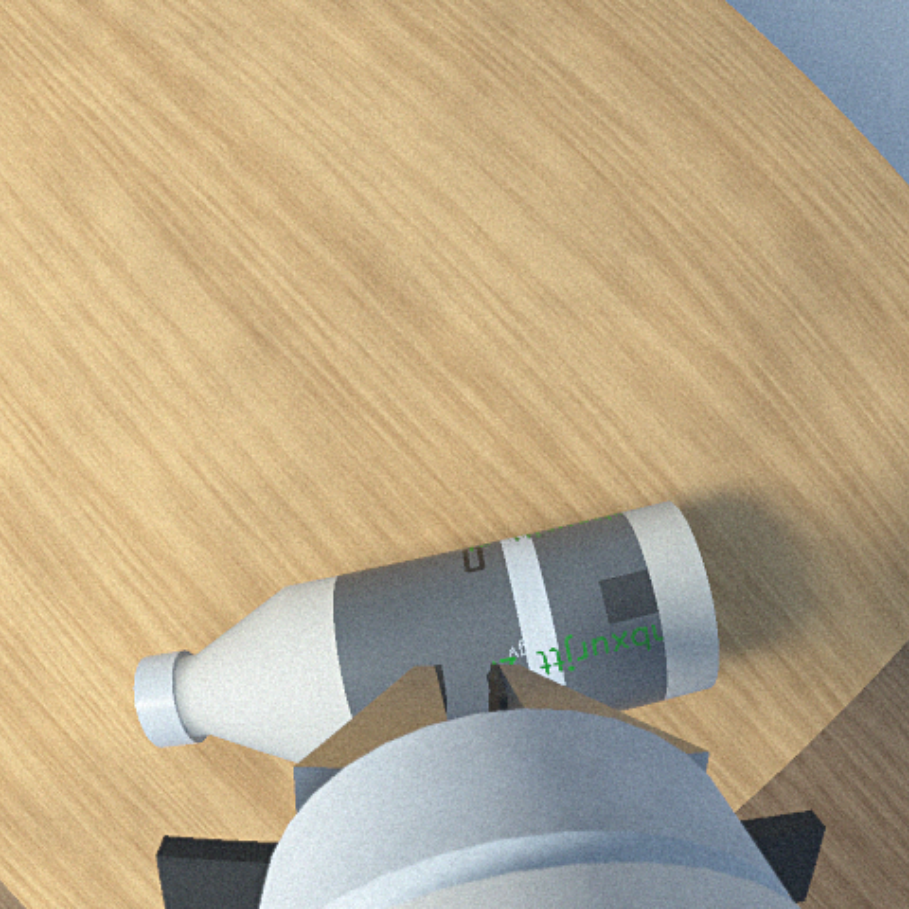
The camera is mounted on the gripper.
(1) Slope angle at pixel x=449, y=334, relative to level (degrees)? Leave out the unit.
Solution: 0
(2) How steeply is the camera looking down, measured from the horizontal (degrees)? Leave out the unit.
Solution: 89
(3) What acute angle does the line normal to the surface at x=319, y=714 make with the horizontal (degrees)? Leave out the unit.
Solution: 81
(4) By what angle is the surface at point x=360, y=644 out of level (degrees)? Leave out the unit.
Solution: 25
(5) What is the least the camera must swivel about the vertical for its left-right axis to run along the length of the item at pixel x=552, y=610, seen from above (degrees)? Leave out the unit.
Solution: 13
